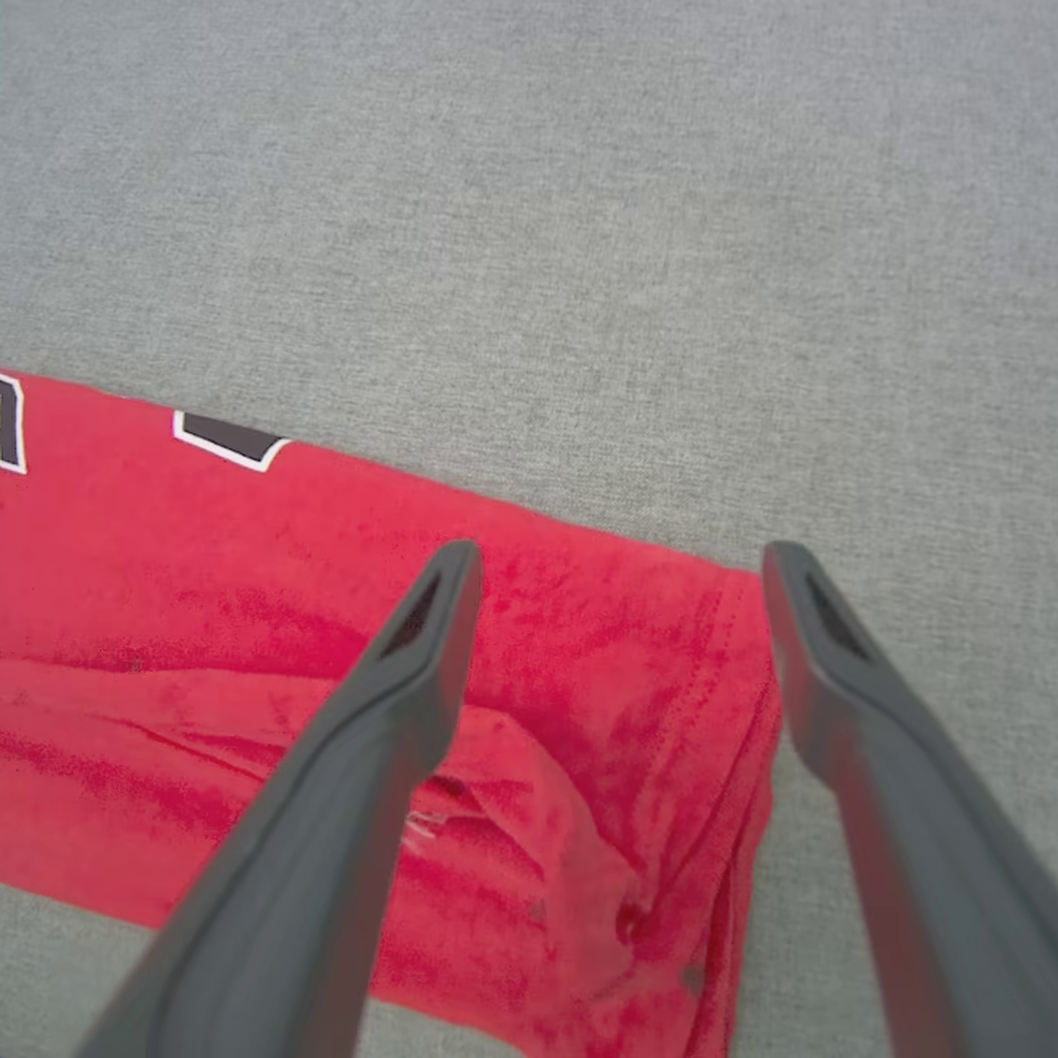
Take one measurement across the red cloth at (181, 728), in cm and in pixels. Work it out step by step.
True size: about 13.2 cm
Opposite edges: (126, 918), (266, 438)
Size in pixels = sqrt((266 - 126)^2 + (918 - 438)^2) = 500 px
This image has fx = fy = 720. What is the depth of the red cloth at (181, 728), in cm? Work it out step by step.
Distance from the camera = focal length * true size / size in pixels = 720 * 13.2 / 500 = 19.0 cm
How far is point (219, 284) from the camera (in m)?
0.241
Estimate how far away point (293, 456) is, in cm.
20.7
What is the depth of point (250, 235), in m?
0.247
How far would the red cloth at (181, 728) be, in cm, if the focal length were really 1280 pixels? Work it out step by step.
Distance from the camera = focal length * true size / size in pixels = 1280 * 13.2 / 500 = 33.8 cm
